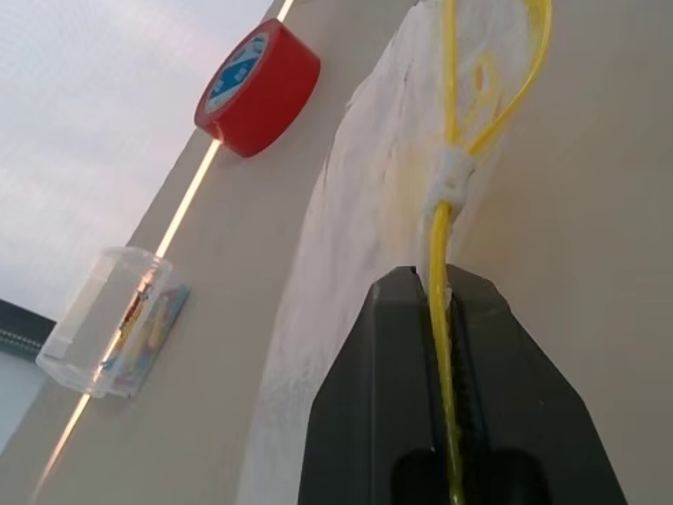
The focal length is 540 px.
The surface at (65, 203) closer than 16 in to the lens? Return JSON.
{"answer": false}

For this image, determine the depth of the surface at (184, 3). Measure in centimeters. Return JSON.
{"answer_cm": 75}

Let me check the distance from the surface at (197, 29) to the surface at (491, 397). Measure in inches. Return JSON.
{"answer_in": 32}

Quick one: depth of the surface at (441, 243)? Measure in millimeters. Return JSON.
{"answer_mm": 82}

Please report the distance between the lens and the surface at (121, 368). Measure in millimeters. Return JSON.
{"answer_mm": 365}

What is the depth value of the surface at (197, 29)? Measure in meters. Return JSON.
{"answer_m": 0.76}

